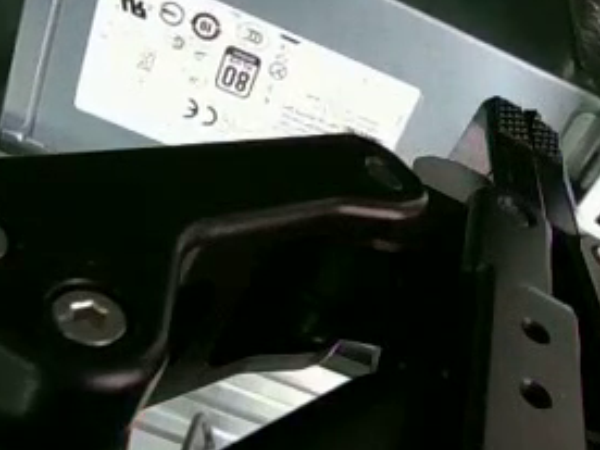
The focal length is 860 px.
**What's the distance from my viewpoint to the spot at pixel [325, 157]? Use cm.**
~11.4 cm.

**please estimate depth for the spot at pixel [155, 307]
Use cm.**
~8.0 cm.

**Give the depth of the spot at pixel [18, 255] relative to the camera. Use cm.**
~8.1 cm.

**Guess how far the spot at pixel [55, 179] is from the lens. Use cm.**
~9.2 cm.

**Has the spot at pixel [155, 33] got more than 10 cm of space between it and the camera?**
Yes.

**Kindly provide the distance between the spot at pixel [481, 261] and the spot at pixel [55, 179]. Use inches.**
~2.0 in.

